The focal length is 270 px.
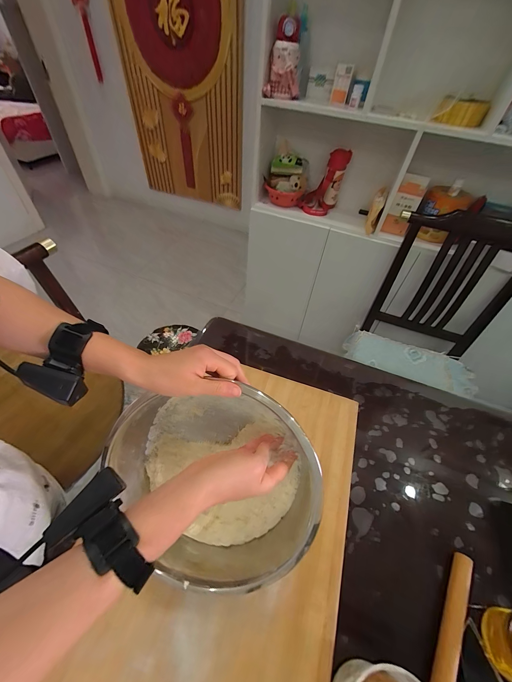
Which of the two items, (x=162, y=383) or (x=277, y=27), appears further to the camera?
(x=277, y=27)

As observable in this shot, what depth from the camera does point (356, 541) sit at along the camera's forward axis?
476 mm

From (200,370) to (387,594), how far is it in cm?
47.9

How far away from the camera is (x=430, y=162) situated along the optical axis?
0.997 meters

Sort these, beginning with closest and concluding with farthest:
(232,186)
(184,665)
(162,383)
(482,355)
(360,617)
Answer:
1. (162,383)
2. (184,665)
3. (360,617)
4. (482,355)
5. (232,186)

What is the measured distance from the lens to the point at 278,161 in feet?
3.837

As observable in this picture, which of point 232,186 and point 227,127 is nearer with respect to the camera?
point 227,127

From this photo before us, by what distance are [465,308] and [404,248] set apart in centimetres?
36.5

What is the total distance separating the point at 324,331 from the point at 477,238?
2.693 feet

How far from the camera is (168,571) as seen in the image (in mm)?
374

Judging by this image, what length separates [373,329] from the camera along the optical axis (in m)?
1.289

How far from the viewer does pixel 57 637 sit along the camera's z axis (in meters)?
0.189

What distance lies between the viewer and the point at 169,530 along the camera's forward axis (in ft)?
0.807

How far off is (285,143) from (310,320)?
36.92 inches

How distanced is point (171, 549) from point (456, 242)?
49.72 inches

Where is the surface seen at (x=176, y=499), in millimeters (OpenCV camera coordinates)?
(-78, 156, 263)

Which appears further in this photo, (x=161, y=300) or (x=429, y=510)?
(x=161, y=300)

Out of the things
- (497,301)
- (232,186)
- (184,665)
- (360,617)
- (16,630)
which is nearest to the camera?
(16,630)

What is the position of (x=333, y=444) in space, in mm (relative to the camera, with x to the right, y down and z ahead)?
(163, 217, 563)

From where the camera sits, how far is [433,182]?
1097 millimetres

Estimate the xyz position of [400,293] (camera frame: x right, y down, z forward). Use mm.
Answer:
(645, -211, 1199)

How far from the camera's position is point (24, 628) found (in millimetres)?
189

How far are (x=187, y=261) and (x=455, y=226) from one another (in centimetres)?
190.2
